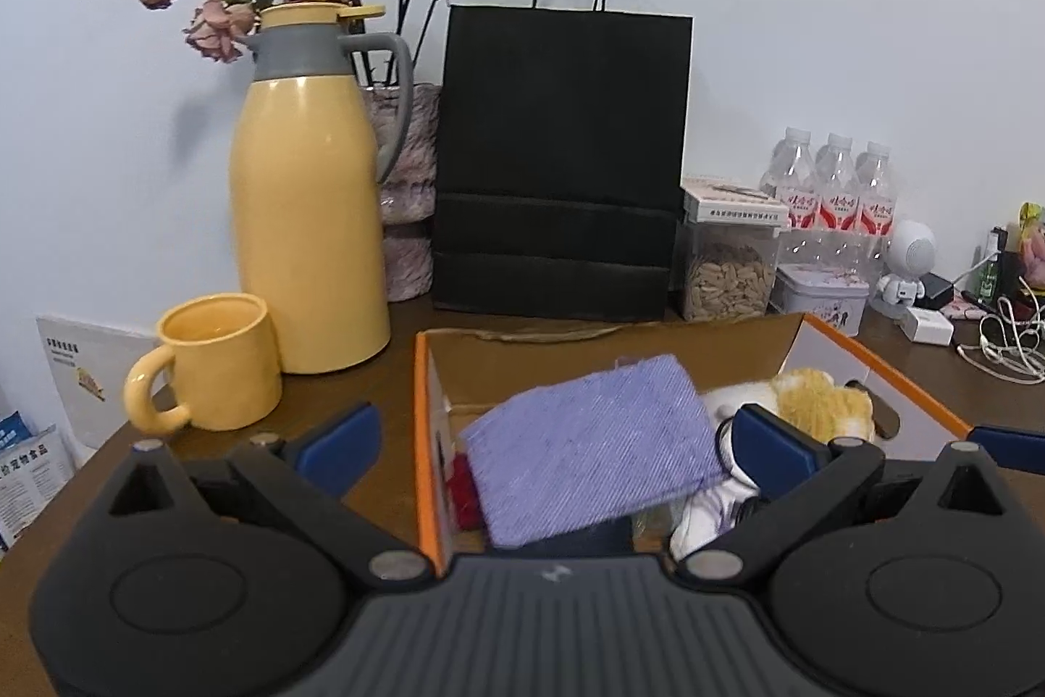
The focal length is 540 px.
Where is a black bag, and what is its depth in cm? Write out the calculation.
Location: (563, 111)
Opposite edges: (439, 115), (683, 131)
Span in the image = √((683 − 439)² + (131 − 115)²) = 245 px
Real span ≈ 24.8 cm
Depth = focal length × real span ÷ span in the image = 540 × 24.8 ÷ 245 = 54.7 cm
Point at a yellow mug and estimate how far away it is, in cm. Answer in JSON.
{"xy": [221, 351], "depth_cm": 32.1}
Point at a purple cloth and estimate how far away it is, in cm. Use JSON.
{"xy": [619, 442], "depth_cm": 27.3}
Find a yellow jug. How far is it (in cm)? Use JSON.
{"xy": [309, 171], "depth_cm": 38.0}
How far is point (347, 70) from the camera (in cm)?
40.2
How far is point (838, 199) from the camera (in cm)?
59.7
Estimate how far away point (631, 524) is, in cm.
24.3
